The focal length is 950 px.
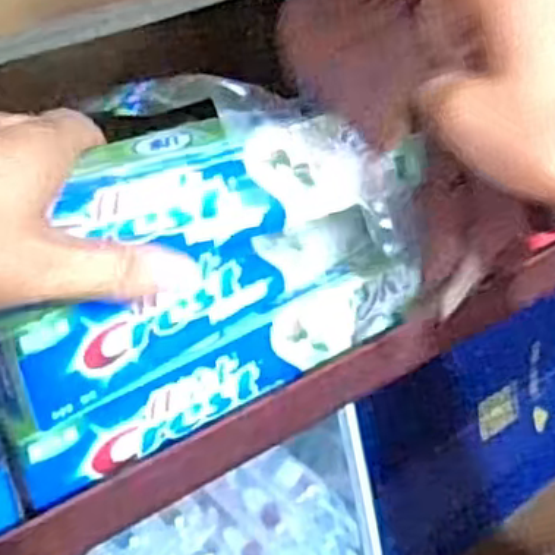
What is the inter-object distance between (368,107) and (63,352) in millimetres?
135

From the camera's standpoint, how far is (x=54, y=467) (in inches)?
13.63

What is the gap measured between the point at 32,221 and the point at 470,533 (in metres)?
0.39

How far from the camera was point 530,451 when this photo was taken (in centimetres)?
60.7

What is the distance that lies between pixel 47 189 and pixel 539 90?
15.9cm

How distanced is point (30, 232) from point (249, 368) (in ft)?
0.42

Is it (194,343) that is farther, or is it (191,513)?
(191,513)

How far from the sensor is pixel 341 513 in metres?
0.53

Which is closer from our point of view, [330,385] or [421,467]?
[330,385]

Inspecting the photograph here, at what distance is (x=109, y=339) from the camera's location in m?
0.35

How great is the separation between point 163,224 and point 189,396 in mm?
69

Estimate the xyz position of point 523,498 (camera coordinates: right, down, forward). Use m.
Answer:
(0.158, 0.142, 0.606)

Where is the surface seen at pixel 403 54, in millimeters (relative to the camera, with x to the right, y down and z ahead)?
(42, -75, 315)

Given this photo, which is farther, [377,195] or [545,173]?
[377,195]

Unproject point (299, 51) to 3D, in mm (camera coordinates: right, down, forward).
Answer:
(8, -77, 323)

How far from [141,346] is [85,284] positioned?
2.58 inches

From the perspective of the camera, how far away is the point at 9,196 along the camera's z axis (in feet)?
0.92

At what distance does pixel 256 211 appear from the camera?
1.196 ft

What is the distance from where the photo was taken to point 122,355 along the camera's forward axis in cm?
35.6

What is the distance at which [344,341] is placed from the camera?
413 millimetres

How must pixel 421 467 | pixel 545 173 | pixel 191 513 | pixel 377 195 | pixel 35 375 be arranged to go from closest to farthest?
pixel 545 173 → pixel 35 375 → pixel 377 195 → pixel 191 513 → pixel 421 467

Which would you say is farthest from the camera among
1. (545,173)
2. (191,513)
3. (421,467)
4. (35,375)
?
(421,467)

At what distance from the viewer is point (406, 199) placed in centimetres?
38.5
